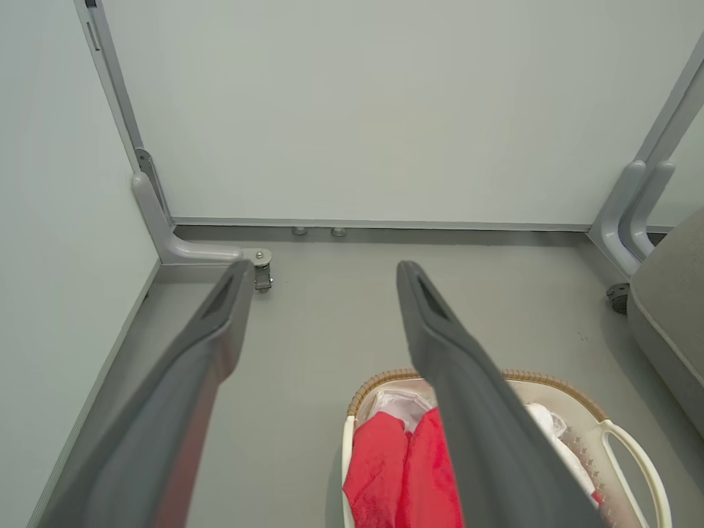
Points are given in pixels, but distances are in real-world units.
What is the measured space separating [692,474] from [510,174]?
1.801 ft

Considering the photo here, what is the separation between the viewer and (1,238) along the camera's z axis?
299 mm

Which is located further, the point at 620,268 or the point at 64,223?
the point at 620,268

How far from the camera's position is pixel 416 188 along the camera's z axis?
74.1cm

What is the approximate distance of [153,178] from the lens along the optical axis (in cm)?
66.6

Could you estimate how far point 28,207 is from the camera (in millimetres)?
331

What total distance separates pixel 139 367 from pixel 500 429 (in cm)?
65.6

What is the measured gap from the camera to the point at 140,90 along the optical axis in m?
0.562

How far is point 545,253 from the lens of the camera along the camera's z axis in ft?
2.876

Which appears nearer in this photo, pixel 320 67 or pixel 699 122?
pixel 320 67

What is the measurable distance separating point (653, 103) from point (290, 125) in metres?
0.651

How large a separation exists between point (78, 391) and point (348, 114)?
586 millimetres

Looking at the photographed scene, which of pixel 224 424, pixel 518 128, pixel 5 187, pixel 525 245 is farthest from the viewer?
pixel 525 245

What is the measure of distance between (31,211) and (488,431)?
1.500 feet

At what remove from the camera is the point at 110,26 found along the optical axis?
0.495 m

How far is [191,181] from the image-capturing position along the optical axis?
2.249 ft

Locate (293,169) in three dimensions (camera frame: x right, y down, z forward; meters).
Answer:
(-0.113, -0.186, 0.690)

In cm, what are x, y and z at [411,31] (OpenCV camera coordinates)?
(9.3, -36.1, 54.9)

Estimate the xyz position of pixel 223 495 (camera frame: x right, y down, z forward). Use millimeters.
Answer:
(-169, 306, 460)

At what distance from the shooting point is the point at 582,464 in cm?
44.0

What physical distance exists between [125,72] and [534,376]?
751mm

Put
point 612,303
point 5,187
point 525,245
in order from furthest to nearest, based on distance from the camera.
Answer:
point 525,245
point 612,303
point 5,187

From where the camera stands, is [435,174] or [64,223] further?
[435,174]
